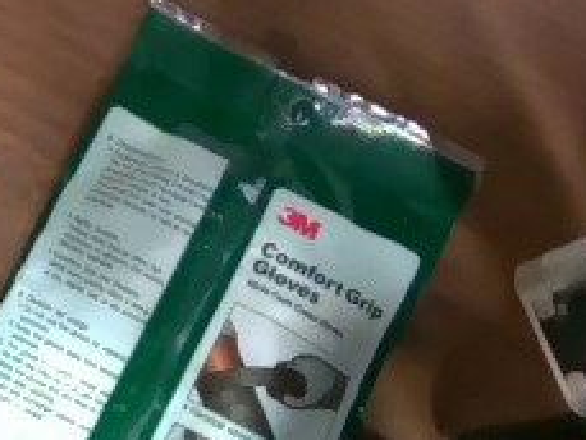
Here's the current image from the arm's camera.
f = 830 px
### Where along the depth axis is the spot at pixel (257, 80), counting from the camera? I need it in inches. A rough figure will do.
13

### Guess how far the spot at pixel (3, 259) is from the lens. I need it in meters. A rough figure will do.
0.31

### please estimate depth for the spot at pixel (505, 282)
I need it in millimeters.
366

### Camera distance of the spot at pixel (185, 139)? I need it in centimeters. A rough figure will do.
31

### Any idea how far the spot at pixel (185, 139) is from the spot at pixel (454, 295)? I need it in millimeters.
130

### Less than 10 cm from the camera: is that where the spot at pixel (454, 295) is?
No

